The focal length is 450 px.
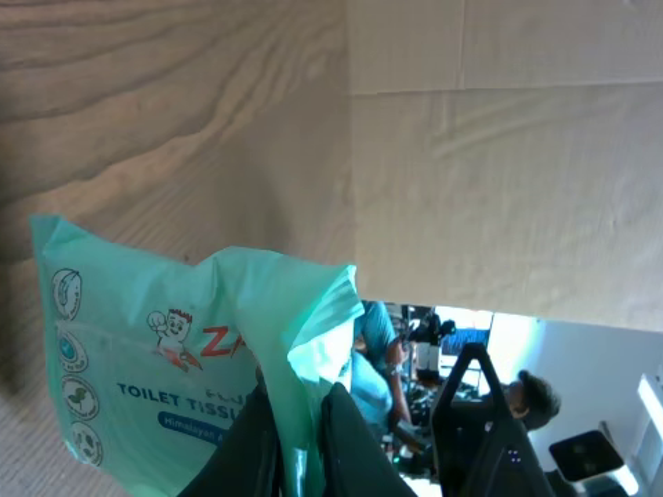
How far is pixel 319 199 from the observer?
55.8 cm

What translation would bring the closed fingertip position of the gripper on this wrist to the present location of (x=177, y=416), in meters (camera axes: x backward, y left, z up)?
(-0.014, 0.029, -0.008)

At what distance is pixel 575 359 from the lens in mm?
3982

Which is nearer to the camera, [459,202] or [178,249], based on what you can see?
[178,249]

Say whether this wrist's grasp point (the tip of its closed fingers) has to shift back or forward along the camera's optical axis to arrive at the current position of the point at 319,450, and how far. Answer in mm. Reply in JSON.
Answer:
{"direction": "back", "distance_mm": 21}

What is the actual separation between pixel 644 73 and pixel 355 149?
0.410m

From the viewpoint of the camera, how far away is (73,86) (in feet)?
0.517

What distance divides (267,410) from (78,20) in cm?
16.1

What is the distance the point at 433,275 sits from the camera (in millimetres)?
860

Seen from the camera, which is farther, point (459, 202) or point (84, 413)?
point (459, 202)

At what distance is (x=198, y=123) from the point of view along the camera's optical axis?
0.823 feet

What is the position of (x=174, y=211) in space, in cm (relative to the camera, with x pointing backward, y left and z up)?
(-23.1, 8.3, 1.9)

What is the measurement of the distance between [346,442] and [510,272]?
0.810 meters

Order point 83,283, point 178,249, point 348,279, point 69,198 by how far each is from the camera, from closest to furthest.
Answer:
point 348,279 → point 83,283 → point 69,198 → point 178,249

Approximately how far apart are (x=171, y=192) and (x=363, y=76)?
567 mm

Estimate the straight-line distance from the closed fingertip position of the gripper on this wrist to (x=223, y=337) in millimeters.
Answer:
21

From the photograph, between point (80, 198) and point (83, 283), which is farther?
point (80, 198)

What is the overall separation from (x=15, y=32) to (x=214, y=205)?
0.505 feet

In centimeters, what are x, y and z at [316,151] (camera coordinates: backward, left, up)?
(-52.8, 1.8, 11.4)

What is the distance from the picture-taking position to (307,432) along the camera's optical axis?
7.6 centimetres

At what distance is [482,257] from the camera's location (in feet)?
2.680

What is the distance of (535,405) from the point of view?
176.9cm

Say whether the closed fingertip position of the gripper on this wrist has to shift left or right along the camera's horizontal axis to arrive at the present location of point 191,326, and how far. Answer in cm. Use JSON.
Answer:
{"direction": "left", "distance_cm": 2.4}

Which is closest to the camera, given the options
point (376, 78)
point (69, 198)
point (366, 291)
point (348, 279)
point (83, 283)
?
point (348, 279)

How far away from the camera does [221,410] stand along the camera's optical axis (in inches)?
4.06

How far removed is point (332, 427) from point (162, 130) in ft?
0.619

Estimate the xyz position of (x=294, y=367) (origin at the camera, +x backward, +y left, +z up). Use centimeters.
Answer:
(-7.7, 0.7, -2.1)
